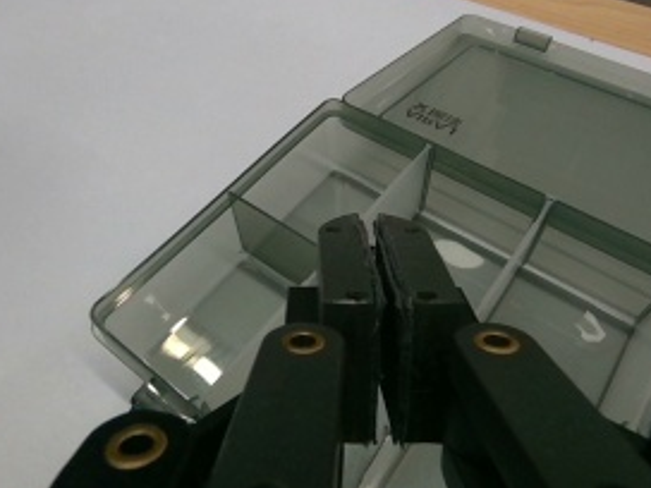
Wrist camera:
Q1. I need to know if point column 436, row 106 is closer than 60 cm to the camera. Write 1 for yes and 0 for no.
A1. 1

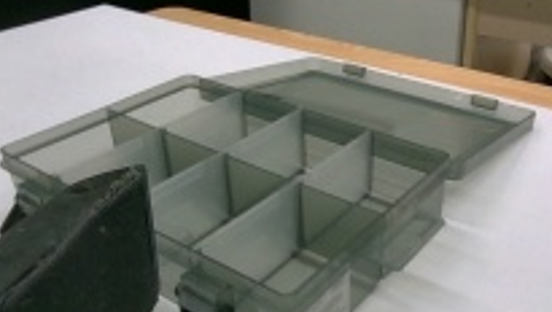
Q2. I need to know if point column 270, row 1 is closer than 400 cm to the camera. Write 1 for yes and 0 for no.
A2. 1

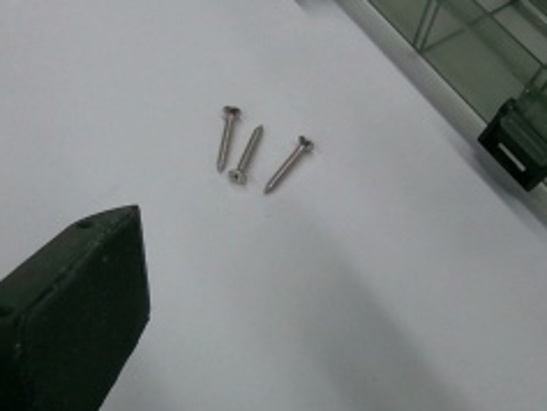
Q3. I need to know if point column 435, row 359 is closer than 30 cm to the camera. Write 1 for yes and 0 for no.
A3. 1

